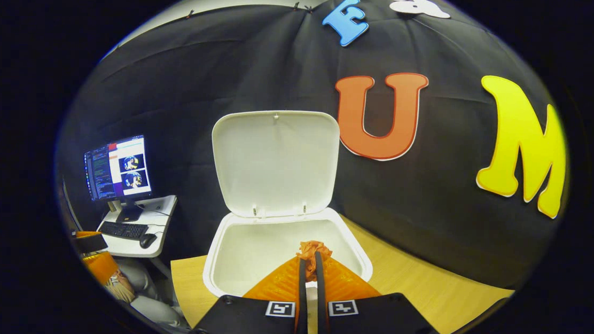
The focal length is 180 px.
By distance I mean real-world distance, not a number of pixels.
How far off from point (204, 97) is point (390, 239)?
1.162 meters

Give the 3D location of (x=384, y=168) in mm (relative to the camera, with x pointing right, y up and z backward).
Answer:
(244, -2, -437)

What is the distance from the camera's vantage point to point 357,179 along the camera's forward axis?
528 mm

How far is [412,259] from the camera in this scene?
38.3cm

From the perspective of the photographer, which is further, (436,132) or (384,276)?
(384,276)

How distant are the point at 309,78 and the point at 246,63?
29.2cm

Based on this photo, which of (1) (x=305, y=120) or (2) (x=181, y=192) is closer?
(1) (x=305, y=120)

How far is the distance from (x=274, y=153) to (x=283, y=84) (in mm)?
618

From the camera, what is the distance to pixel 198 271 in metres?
0.402

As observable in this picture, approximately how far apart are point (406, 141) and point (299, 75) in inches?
21.90

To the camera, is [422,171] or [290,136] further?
[422,171]

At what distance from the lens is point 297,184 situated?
0.947ft

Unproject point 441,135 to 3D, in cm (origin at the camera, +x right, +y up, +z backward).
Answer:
(33.1, 9.3, -28.7)

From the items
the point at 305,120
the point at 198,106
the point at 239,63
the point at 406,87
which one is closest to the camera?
the point at 305,120

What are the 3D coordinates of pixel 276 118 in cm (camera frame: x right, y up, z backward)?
(-3.1, 8.0, -24.0)

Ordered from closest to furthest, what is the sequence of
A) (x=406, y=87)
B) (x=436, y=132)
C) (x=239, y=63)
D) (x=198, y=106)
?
1. (x=436, y=132)
2. (x=406, y=87)
3. (x=239, y=63)
4. (x=198, y=106)

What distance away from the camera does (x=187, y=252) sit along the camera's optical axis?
88.4cm

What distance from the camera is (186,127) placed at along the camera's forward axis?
844mm

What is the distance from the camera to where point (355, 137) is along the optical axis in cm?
52.0

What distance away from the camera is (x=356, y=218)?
565mm

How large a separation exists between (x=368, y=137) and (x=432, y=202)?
11.12 inches

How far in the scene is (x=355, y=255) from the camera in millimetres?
187

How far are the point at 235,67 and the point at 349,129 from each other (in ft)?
2.040
